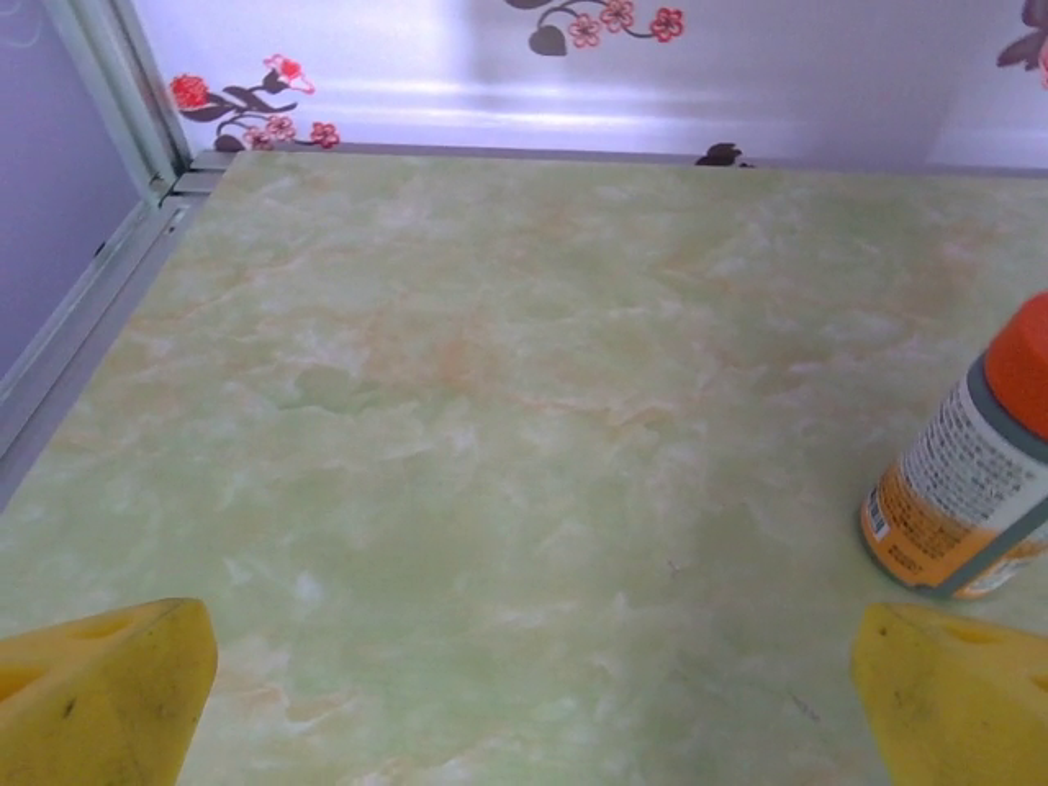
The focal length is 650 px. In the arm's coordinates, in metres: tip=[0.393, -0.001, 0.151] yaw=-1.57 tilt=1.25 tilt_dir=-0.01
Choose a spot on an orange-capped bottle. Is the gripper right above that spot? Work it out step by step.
Orange-capped bottle: pixel (966, 490)
Where the gripper would land: below the picture
Gap right in the picture ≈ 0.139 m
Gap up in the picture ≈ 0.074 m
Picture right, in the arm's axes = (cos(yaw), sin(yaw)) = (cos(-1.57), sin(-1.57)) = (0.001, -1.000)
Picture up, in the arm's axes = (-sin(yaw), cos(yaw)) = (1.000, 0.001)
Move = gap right · picture right + gap up · picture up = 0.139 · (0.001, -1.000) + 0.074 · (1.000, 0.001) = (0.074, -0.139) m
Target = tip + move = (0.393, -0.001) + (0.074, -0.139) = (0.467, -0.140) m
Distance to move = √(0.074² + (-0.139)²) = 0.157 m
Lined up (within 0.02 m)? 0.157 ≥ 0.02, so no
